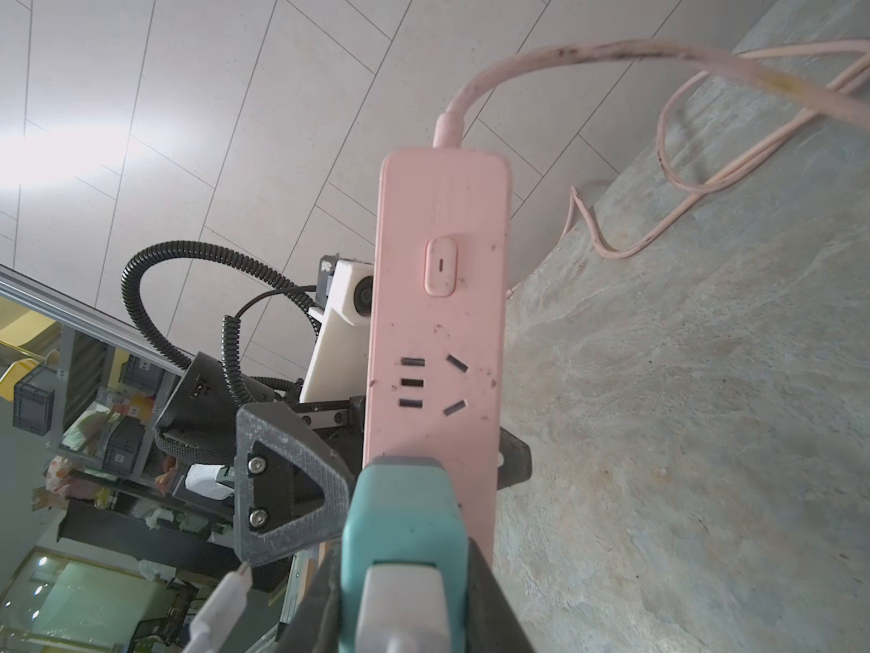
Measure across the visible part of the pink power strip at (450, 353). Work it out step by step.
True size ≈ 3.8 cm
Edges: (369, 349), (501, 357)
Size in the image = √((501 - 369)² + (357 - 349)²) = 132 px
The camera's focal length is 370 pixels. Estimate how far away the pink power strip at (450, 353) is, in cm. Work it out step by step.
Depth = focal length × true size / size in the image = 370 × 3.8 / 132 = 10.7 cm
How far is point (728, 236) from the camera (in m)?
0.289
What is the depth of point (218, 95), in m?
0.476
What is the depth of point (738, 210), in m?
0.291
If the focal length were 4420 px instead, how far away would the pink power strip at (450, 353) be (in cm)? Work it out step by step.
Depth = focal length × true size / size in the image = 4420 × 3.8 / 132 = 127.2 cm
